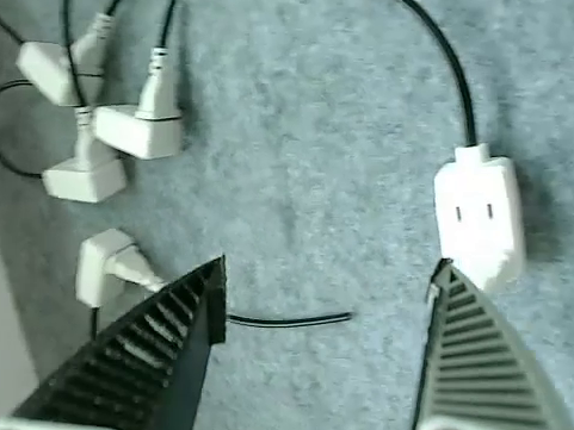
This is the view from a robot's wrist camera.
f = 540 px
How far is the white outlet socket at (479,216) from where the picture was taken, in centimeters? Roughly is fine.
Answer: 23
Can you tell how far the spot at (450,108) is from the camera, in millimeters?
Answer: 240
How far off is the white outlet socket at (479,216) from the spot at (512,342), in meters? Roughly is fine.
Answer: 0.13
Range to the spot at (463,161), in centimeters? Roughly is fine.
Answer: 23
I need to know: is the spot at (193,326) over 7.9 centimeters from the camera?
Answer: yes
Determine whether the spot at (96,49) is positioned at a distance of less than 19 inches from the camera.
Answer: yes
